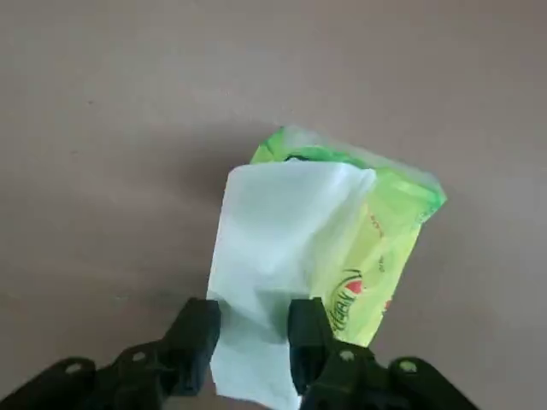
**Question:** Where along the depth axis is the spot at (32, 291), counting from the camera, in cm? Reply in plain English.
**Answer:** From the lens, the spot at (32, 291) is about 23 cm away.

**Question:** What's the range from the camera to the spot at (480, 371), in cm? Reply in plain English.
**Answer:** In camera coordinates, the spot at (480, 371) has a depth of 25 cm.

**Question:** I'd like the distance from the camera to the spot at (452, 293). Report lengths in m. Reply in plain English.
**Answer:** Seen from the camera, the spot at (452, 293) lies at a depth of 0.24 m.

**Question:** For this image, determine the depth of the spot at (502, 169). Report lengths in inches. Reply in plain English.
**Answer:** The estimated depth of the spot at (502, 169) from the camera is 9 in.

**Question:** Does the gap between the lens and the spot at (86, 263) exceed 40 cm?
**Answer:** No.

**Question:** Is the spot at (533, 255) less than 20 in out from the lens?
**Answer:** Yes.

